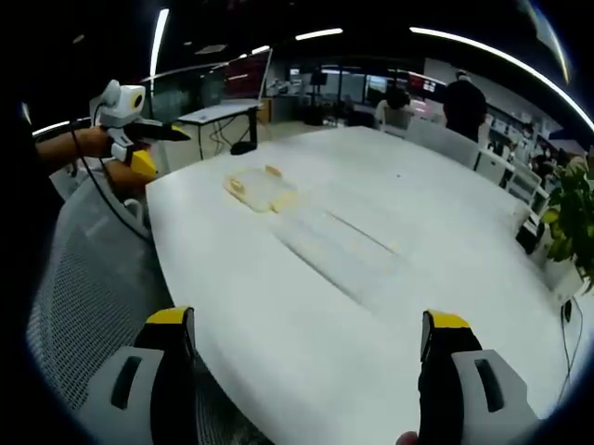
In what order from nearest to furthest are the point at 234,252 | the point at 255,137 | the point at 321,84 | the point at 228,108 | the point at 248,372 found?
the point at 248,372, the point at 234,252, the point at 228,108, the point at 255,137, the point at 321,84

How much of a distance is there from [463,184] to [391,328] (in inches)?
25.73

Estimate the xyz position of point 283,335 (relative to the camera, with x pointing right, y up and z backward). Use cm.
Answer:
(-2.2, -11.6, -18.6)

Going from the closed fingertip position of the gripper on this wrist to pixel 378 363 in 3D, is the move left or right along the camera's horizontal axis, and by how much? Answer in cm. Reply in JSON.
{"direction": "right", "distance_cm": 6.5}

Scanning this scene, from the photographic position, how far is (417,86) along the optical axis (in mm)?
2229

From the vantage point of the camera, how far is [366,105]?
3.522m

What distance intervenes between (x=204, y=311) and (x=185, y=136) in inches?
13.10

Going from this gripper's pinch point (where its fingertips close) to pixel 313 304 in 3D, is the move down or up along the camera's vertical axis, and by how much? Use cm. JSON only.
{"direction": "down", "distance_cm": 3.6}

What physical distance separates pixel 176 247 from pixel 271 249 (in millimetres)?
162

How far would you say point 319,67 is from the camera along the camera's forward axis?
3.483 metres

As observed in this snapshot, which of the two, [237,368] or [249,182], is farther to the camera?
[249,182]

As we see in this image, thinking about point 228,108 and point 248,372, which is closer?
point 248,372

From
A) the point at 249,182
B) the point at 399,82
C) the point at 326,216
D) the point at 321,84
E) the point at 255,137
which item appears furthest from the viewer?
the point at 321,84

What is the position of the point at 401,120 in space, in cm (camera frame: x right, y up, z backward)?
(111.8, 122.0, -183.0)

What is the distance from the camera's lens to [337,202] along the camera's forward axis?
382 millimetres

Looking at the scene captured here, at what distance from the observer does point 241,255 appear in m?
0.271

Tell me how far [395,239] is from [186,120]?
2.721ft

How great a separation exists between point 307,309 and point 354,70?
4.691 m

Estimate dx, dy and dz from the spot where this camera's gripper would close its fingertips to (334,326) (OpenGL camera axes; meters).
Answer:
(0.022, -0.056, -0.066)

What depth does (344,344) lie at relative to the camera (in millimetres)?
178

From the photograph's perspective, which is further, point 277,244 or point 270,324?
point 277,244

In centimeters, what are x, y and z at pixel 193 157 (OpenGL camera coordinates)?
(-131.5, 81.7, -197.0)

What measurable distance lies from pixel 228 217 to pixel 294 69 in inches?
201.90

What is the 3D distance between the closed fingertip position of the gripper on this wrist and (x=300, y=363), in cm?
9.1

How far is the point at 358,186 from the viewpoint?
43.8 cm

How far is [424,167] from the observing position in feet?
1.966

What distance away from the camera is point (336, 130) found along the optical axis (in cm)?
93.0
